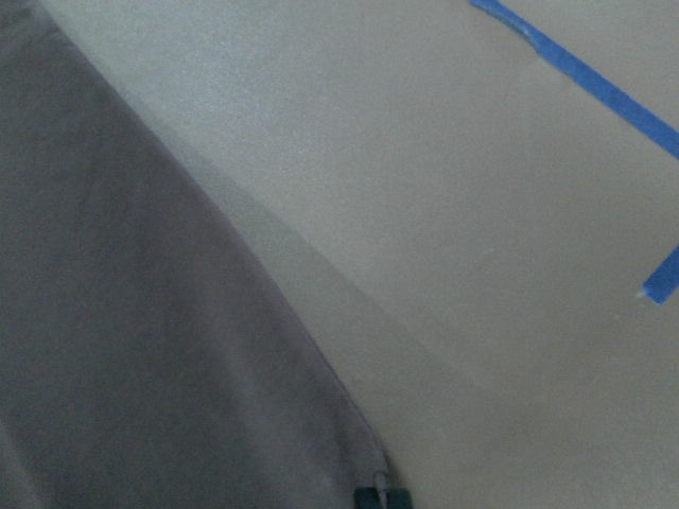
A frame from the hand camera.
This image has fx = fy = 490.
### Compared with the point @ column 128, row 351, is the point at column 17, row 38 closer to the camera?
Nope

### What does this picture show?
A dark grey piece of fabric lies on a plain pale surface marked with blue tape, with the tips of a gripper at the fabric's edge.

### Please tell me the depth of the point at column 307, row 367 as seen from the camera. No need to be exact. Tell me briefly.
Somewhere near 20 centimeters.

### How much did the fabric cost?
Can't tell from the photo

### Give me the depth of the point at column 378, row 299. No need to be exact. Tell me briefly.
About 21 centimeters from the camera.

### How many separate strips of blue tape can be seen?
Two strips

